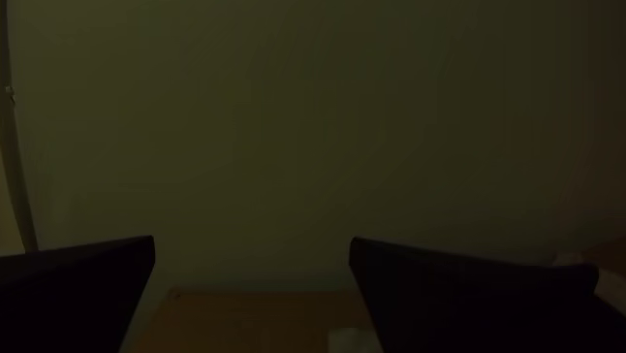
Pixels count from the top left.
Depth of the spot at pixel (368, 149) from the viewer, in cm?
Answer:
54.1 cm.
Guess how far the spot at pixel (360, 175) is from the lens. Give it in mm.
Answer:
551 mm.
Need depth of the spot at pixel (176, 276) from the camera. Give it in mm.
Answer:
580 mm.
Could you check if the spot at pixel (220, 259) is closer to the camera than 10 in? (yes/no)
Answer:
No.
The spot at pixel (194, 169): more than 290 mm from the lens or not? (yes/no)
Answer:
Yes.
